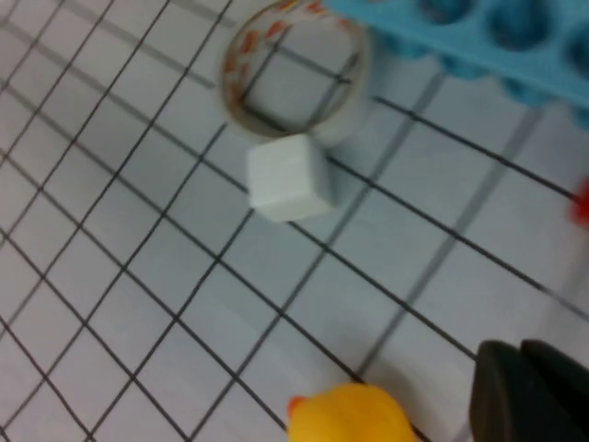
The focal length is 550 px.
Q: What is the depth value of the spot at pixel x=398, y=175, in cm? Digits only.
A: 28.2
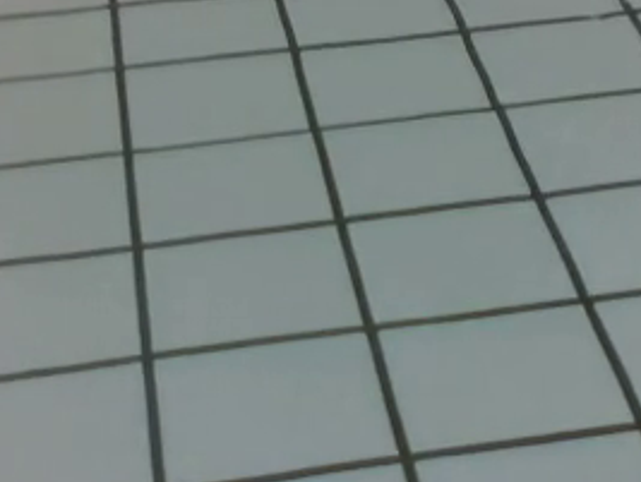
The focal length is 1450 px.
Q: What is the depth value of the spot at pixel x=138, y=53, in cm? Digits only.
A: 41.2
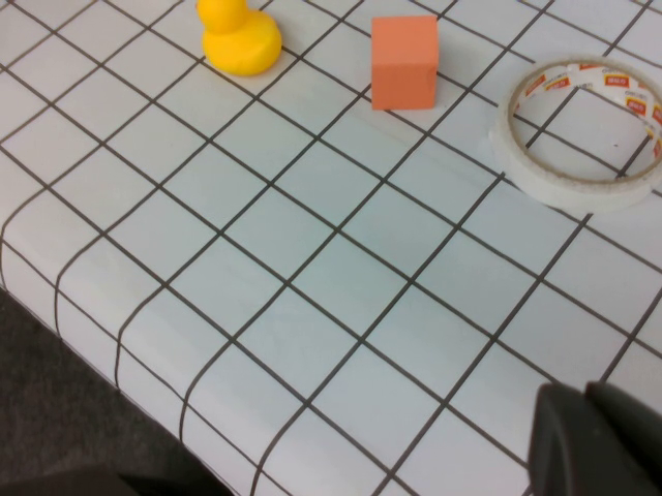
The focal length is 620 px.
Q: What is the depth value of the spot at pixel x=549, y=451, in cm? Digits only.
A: 10.3
